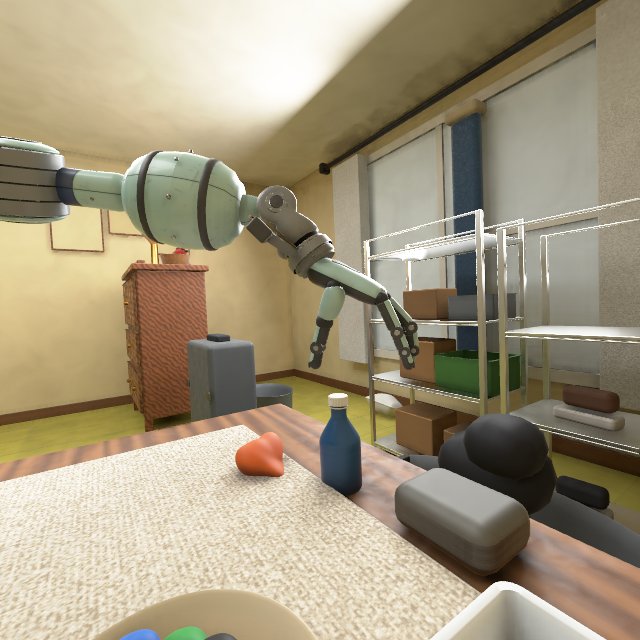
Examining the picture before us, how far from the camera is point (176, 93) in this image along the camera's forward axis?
2.666m

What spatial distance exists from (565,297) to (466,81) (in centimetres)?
160.5

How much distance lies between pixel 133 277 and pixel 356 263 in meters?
2.007

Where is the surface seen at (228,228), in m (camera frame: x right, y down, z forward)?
(-0.117, -0.117, 0.436)

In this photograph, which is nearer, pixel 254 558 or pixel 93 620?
pixel 93 620

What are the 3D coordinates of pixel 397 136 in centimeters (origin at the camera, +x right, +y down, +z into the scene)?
(71.3, -168.9, 315.0)

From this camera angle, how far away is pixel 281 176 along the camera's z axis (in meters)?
4.436

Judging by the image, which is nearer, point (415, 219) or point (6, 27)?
point (6, 27)

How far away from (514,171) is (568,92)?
472 millimetres

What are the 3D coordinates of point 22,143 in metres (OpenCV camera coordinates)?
(-0.335, -0.198, 0.385)

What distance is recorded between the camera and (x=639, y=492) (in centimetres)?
171.0

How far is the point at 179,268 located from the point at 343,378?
2183 millimetres

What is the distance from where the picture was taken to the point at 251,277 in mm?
4637

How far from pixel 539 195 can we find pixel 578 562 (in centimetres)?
241.2

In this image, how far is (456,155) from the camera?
247.1 centimetres

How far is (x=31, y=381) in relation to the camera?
336.9 centimetres

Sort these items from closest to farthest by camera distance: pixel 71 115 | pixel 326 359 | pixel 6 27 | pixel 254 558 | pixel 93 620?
pixel 93 620
pixel 254 558
pixel 6 27
pixel 71 115
pixel 326 359

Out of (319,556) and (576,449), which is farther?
(576,449)

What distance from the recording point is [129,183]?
405mm

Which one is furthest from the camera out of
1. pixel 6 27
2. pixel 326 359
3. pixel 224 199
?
pixel 326 359

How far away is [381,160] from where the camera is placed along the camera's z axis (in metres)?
3.307

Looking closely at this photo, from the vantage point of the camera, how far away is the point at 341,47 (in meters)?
2.264

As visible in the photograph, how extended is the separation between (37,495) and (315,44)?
2713mm
